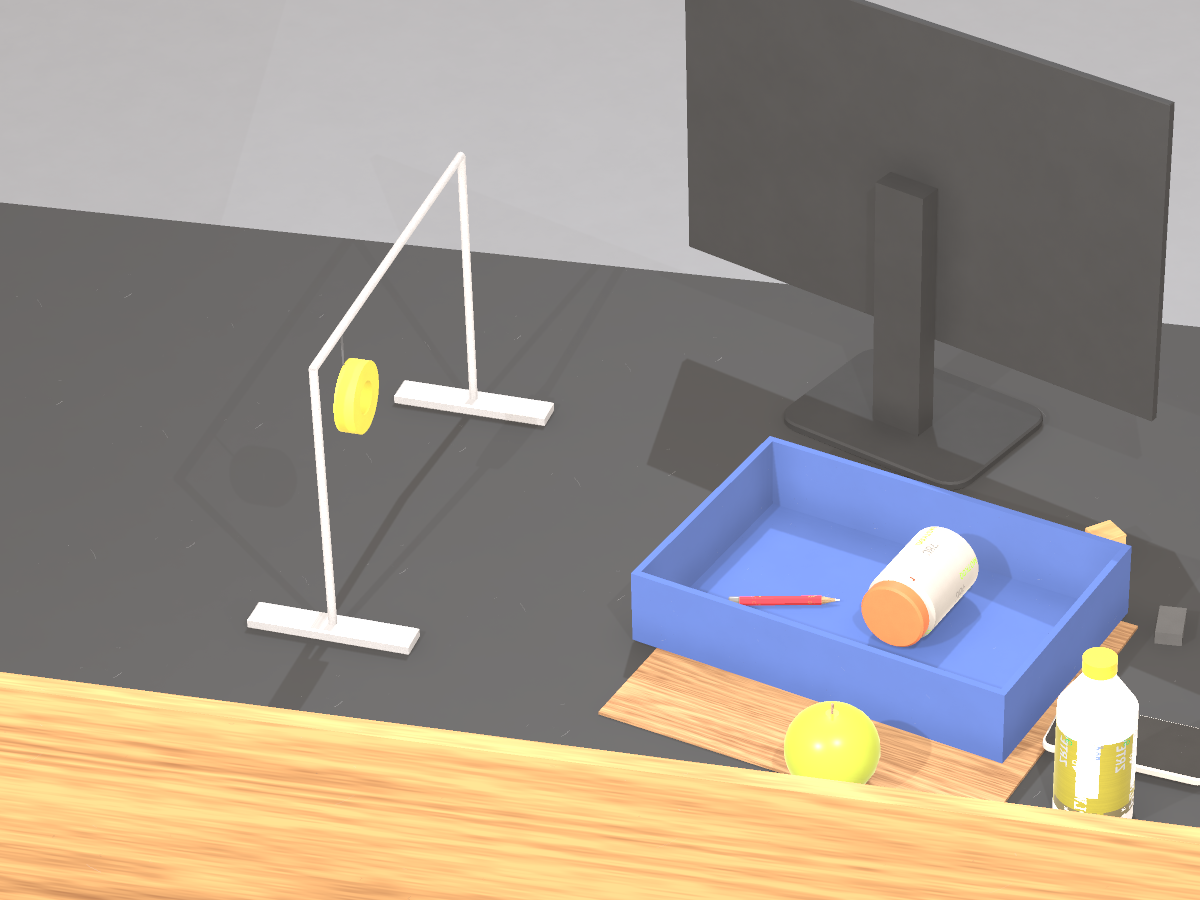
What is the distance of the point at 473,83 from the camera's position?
21.525 ft

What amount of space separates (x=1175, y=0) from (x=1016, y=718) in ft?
10.916

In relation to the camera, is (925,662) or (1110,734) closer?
(1110,734)

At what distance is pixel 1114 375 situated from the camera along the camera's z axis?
152.26 inches

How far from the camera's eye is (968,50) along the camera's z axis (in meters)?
3.798

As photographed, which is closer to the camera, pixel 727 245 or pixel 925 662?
pixel 925 662

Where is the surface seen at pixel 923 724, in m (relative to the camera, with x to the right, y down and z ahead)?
(0.288, 0.244, 3.634)

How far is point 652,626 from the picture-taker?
12.315 ft

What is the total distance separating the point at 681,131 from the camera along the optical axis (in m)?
6.412

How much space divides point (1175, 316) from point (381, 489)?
2.198 m

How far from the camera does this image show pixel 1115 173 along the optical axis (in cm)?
375.3

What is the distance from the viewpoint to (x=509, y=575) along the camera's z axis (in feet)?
12.701

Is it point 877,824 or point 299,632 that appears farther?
point 299,632

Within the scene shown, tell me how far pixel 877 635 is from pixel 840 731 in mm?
233

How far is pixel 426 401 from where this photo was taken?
4.111 m

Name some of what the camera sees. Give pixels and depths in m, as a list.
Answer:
- pencil (781, 600): 3.805 m
- bottle (1096, 740): 3.467 m

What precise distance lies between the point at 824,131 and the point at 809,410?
0.293 metres

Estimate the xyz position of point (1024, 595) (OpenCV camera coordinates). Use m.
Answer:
(0.396, 0.136, 3.812)
